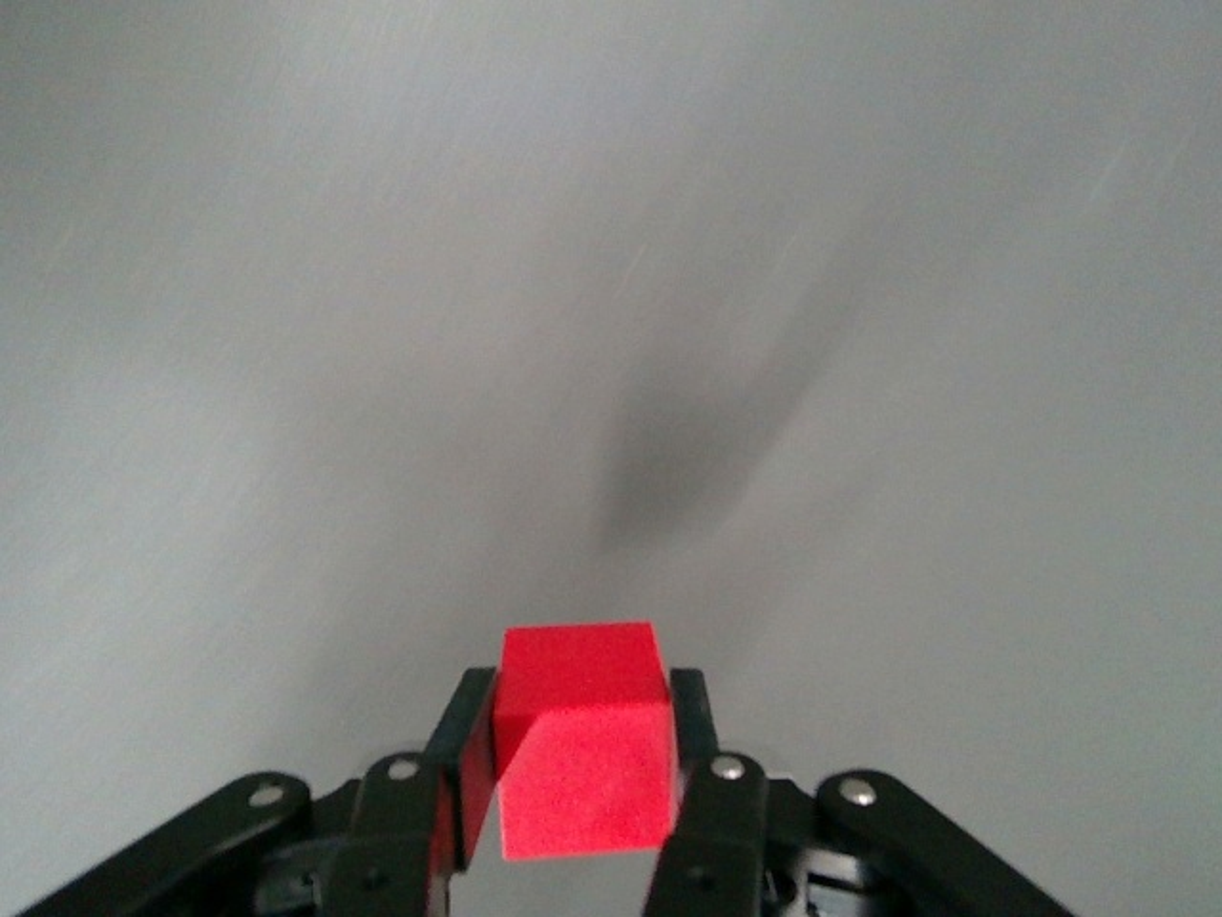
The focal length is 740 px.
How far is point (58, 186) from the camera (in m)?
0.181
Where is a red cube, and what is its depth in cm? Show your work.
Position in the image: (583, 721)
Edge pixels: (576, 625), (593, 852)
Span in pixels = √((593 − 576)² + (852 − 625)²) = 228 px
True span ≈ 4.5 cm
Depth = focal length × true span ÷ span in pixels = 740 × 4.5 ÷ 228 = 14.6 cm
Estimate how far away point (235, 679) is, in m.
0.227
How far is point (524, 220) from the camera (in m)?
0.206
